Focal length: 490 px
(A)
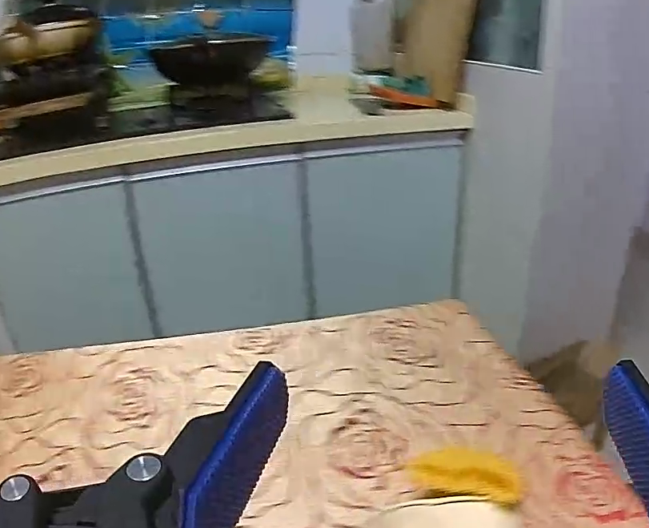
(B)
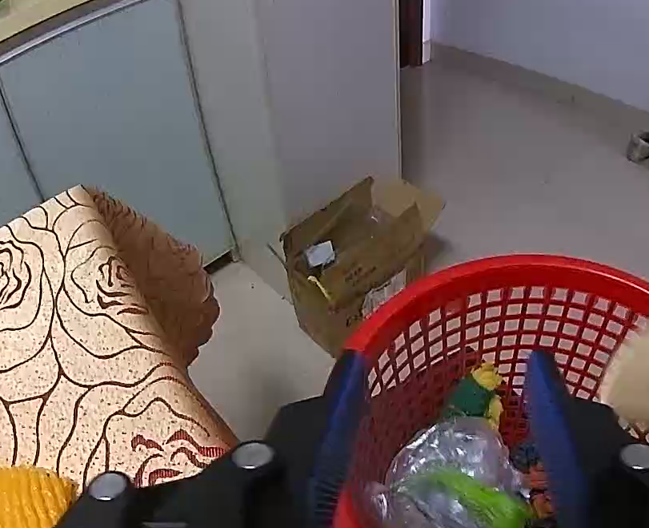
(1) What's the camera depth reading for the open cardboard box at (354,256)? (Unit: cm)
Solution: 92.9
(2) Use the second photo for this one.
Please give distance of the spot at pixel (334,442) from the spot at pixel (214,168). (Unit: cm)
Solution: 107.2
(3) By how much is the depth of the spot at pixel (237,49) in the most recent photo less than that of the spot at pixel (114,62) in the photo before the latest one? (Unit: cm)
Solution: 51.2
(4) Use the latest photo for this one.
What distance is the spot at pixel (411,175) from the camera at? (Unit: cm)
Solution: 149.6
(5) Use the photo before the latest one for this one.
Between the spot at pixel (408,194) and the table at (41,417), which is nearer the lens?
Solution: table at (41,417)
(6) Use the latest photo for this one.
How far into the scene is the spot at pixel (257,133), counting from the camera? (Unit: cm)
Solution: 86.9
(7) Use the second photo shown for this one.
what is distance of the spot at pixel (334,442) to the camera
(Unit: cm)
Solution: 9.3
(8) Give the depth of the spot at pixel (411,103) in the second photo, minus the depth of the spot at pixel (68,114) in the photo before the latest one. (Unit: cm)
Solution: 87.9
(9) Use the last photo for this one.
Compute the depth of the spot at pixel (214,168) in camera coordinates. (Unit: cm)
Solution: 110.3
